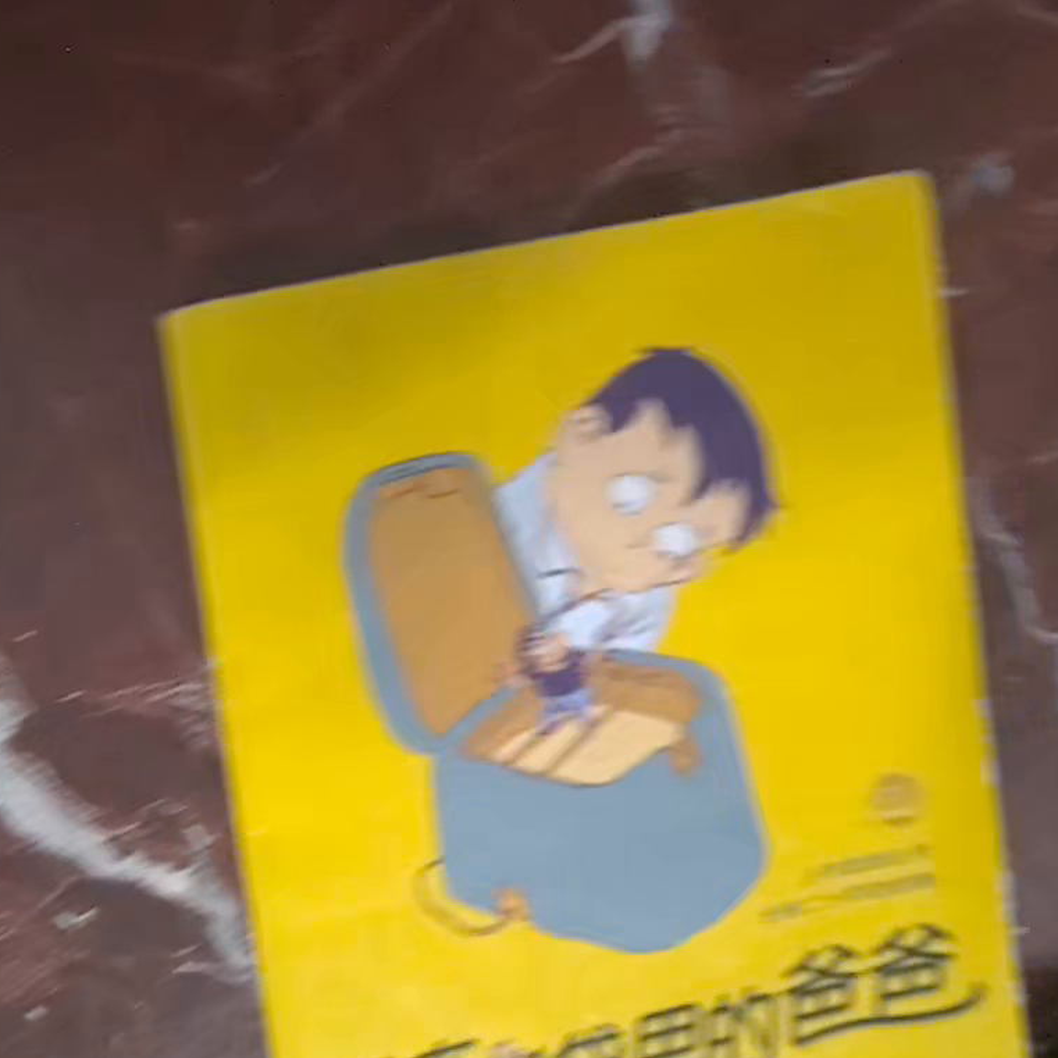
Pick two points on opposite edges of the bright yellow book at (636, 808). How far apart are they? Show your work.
True size ~ 14.4 cm
Edges: (243, 867), (989, 756)
Size in the image = sqrt((989 - 243)**2 + (867 - 756)**2) = 754 px
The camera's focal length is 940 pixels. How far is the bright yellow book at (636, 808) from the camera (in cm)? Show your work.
Depth = focal length * true size / size in the image = 940 * 14.4 / 754 = 18.0 cm
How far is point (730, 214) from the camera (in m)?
0.174
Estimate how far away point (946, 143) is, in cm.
18.7
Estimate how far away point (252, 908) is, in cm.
19.2
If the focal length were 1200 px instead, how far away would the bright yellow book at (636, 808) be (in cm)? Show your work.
Depth = focal length * true size / size in the image = 1200 * 14.4 / 754 = 22.9 cm
